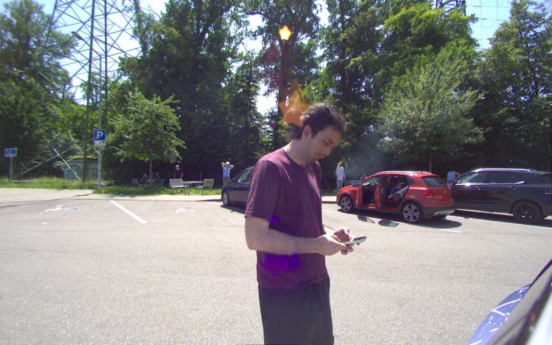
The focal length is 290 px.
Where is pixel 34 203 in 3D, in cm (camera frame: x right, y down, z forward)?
(-1016, 140, 1219)

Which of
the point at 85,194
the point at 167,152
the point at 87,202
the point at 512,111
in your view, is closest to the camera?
the point at 87,202

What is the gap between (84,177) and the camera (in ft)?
105

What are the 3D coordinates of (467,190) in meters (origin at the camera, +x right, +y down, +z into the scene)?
(6.55, 0.67, 9.61)

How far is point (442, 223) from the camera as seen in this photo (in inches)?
317

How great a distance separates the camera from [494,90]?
2206cm

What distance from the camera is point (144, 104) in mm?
19157

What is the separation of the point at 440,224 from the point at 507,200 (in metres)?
2.67

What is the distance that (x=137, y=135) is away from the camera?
666 inches

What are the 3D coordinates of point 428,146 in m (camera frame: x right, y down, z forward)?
(9.46, -1.32, 17.32)

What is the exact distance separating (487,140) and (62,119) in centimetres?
6197

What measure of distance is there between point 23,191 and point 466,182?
23007 millimetres

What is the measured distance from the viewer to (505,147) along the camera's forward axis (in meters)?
19.7

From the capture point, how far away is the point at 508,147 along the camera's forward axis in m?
20.4

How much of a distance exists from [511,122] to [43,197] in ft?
91.2

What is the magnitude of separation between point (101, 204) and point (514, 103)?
87.9ft

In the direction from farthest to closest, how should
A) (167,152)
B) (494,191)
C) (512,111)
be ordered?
(512,111)
(167,152)
(494,191)

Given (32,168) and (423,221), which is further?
(32,168)

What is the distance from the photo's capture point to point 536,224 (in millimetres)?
7949

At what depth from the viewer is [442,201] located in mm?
7985

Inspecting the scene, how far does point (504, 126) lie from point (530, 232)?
665 inches

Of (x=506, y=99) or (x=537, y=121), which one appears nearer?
(x=537, y=121)

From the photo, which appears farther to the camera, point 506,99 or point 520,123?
point 506,99
